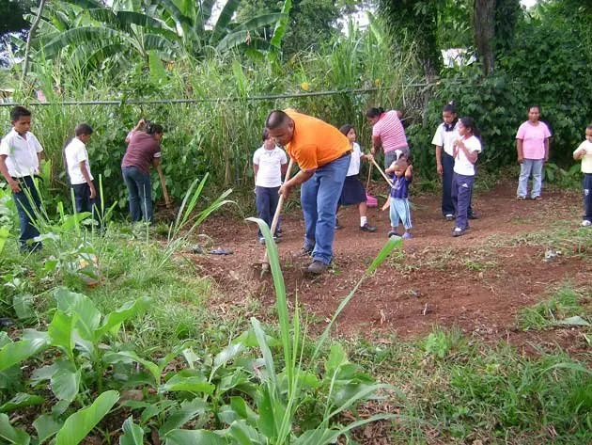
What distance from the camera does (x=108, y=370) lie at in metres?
2.82

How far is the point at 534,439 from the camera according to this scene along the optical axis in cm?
260

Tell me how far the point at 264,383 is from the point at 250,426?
0.29 m

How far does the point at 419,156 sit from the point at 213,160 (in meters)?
3.45

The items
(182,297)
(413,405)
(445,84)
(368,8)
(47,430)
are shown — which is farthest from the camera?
(368,8)

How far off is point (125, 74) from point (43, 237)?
218 inches

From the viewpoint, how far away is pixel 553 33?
9711 mm

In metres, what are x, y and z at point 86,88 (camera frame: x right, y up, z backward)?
(-3.44, 2.19, -8.88)

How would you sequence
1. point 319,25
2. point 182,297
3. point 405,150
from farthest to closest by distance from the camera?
point 319,25 > point 405,150 > point 182,297

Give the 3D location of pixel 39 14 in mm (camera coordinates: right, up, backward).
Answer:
(-4696, 3808, -9898)

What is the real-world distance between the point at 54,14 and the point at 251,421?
16.7 metres

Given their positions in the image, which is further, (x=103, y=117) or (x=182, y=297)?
(x=103, y=117)

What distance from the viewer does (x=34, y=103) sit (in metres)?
7.94

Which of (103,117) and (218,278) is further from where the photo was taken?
(103,117)

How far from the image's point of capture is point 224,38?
15.0 m

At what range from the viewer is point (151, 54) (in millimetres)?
9250

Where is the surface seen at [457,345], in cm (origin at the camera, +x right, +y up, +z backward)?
(97, -74, -323)

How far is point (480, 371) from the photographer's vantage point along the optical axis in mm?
2994

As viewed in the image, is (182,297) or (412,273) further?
(412,273)

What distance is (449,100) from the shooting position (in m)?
9.12

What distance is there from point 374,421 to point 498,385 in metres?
0.71

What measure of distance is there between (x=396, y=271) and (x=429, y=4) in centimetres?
683

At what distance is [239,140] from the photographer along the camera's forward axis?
809cm
